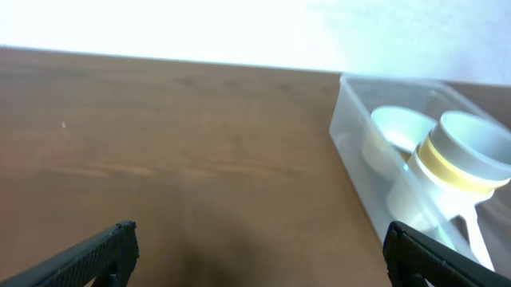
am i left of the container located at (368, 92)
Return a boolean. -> true
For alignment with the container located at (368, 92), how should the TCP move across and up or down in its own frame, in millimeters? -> The sideways and vertical offset from the gripper's axis to the container located at (368, 92) is 172 mm to the right and 31 mm down.
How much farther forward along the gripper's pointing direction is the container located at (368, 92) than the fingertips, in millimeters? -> Along the tool axis, the container located at (368, 92) sits beyond the tool tip by 319 mm.
